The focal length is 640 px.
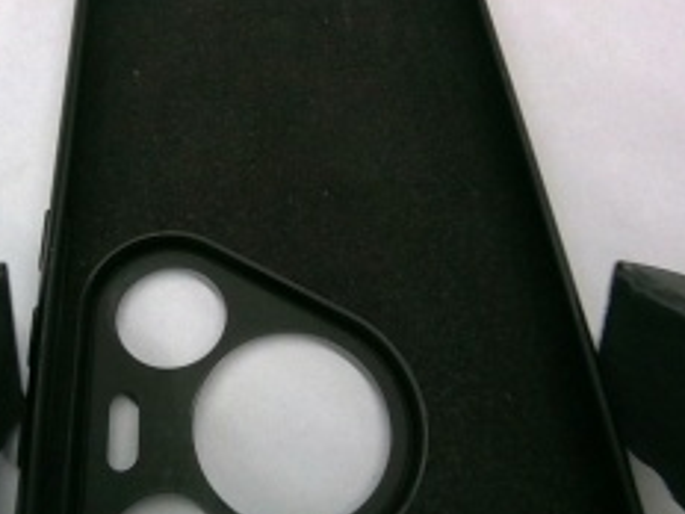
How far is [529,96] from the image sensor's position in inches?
5.09

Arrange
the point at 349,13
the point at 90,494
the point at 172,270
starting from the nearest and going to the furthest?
the point at 90,494, the point at 172,270, the point at 349,13

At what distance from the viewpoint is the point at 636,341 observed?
8.5cm

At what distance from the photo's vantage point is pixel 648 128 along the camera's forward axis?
0.423 feet

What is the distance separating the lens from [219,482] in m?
0.092

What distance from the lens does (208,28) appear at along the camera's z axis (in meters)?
0.127

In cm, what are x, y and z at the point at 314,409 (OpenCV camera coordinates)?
(-0.5, 2.3, 9.9)

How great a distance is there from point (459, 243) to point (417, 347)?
0.020m

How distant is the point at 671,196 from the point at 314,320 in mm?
68

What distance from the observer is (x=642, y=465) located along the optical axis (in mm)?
89

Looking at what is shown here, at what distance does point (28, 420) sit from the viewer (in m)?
0.081

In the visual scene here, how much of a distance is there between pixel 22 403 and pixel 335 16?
9.5 centimetres

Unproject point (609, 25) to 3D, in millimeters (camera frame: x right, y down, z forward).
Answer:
(54, -48, 140)

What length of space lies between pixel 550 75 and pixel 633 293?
6.3cm

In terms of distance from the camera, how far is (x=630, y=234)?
0.118m

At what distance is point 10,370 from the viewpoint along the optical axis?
7.9 cm

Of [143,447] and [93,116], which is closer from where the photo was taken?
[143,447]

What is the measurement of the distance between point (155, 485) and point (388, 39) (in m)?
0.094

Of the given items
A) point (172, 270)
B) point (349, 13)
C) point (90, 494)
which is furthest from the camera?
point (349, 13)

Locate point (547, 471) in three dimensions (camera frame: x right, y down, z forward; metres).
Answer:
(0.026, 0.028, 0.087)

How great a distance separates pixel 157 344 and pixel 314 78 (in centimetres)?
6.0

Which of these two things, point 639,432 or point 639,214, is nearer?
point 639,432

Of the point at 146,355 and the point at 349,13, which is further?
the point at 349,13
